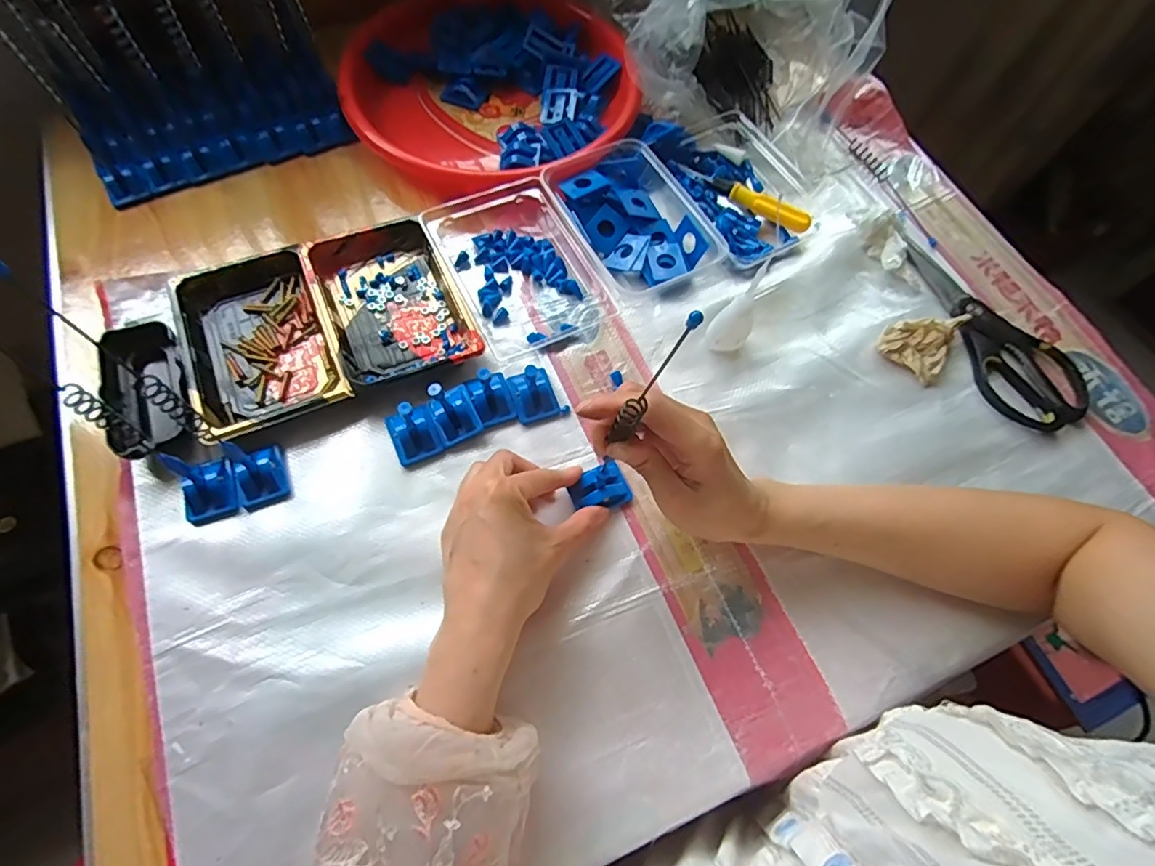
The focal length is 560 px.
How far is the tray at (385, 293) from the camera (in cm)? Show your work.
Edges: (373, 226), (419, 372)
True size ≈ 12.9 cm
Size in the image = sqrt((419 - 373)^2 + (372 - 226)^2) = 153 px
Distance from the camera = focal length * true size / size in the image = 560 * 12.9 / 153 = 47.2 cm
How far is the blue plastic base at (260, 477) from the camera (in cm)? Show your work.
Edges: (228, 442), (252, 512)
True size ≈ 5.3 cm
Size in the image = sqrt((252 - 228)^2 + (512 - 442)^2) = 74 px
Distance from the camera = focal length * true size / size in the image = 560 * 5.3 / 74 = 40.1 cm
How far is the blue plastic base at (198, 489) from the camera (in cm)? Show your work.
Edges: (172, 455), (196, 526)
True size ≈ 5.3 cm
Size in the image = sqrt((196 - 172)^2 + (526 - 455)^2) = 75 px
Distance from the camera = focal length * true size / size in the image = 560 * 5.3 / 75 = 39.6 cm
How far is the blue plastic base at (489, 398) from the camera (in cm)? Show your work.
Edges: (480, 369), (504, 423)
True size ≈ 4.6 cm
Size in the image = sqrt((504 - 480)^2 + (423 - 369)^2) = 59 px
Distance from the camera = focal length * true size / size in the image = 560 * 4.6 / 59 = 43.7 cm
